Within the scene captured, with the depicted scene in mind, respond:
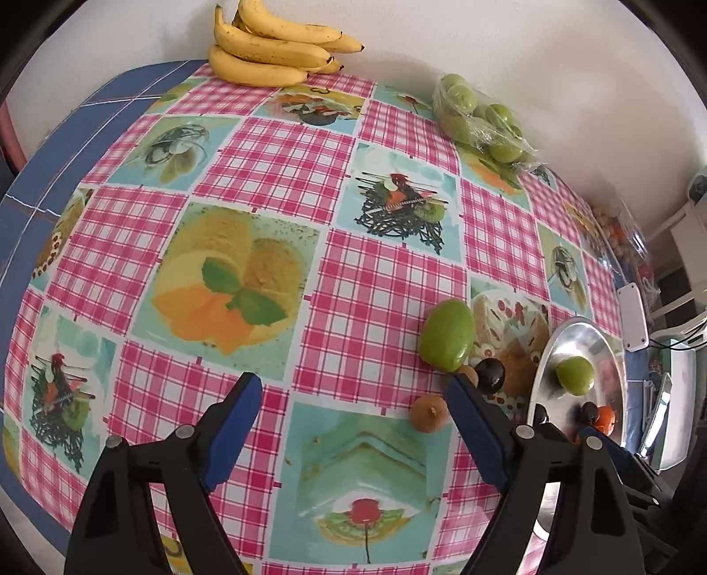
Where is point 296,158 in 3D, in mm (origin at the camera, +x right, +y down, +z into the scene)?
(-52, -137, 225)

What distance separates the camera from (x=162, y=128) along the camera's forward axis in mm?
205

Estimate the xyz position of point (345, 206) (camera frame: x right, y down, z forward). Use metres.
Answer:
(-0.006, -0.082, 0.217)

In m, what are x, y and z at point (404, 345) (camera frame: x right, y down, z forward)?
(0.037, 0.029, 0.189)

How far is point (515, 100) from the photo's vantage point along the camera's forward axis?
0.30 metres

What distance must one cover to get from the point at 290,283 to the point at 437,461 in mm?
164

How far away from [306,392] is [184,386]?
0.08 meters

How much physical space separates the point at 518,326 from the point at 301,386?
20.0 centimetres

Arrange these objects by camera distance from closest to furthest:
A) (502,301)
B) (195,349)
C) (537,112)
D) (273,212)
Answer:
(195,349), (273,212), (502,301), (537,112)

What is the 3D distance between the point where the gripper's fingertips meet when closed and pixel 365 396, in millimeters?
47

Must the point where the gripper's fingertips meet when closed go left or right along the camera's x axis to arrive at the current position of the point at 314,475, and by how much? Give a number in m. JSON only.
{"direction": "left", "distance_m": 0.023}

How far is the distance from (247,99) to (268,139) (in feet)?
0.33

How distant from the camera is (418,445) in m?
0.17

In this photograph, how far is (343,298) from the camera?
0.621 feet

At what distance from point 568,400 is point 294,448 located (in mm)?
277

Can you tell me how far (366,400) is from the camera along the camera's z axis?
6.64 inches

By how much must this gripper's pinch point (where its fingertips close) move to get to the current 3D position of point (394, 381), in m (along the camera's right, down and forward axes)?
(0.029, 0.017, 0.047)

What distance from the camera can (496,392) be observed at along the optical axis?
0.633 ft

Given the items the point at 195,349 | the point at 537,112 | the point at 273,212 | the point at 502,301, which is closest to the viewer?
the point at 195,349

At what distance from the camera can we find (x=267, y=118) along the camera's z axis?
237 millimetres

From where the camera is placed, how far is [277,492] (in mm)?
133

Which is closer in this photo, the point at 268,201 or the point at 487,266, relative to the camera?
the point at 268,201

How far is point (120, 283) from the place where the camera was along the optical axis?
14.9 cm

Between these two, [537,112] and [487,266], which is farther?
[537,112]

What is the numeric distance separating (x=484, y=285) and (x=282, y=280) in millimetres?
174

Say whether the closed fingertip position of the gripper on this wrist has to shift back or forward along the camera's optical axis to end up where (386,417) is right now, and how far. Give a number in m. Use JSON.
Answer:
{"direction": "forward", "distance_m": 0.037}

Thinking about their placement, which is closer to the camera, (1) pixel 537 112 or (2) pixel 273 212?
(2) pixel 273 212
